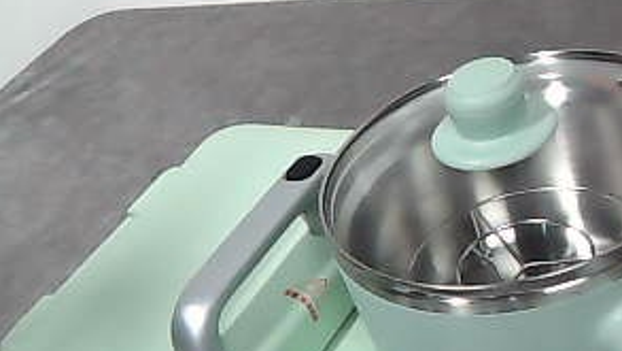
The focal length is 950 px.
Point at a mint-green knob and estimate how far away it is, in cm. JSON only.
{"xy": [491, 128], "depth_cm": 37.4}
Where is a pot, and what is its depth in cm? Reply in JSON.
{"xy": [521, 220], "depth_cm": 39.0}
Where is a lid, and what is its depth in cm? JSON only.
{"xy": [529, 177], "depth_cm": 38.5}
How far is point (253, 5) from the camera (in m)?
0.992
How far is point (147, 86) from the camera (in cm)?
94.2
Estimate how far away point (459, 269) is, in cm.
40.6
